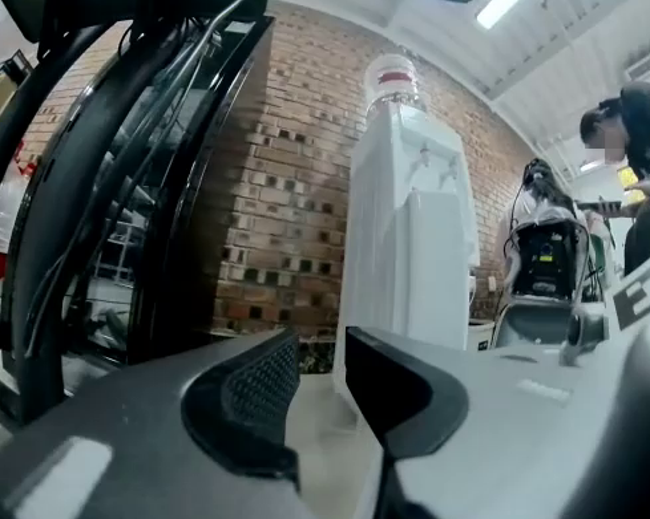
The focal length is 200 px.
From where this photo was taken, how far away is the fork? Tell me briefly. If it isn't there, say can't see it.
can't see it
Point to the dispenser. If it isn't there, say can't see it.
x=412, y=231
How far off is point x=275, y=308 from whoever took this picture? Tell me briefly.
0.668 metres from the camera.
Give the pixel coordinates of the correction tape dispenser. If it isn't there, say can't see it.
can't see it
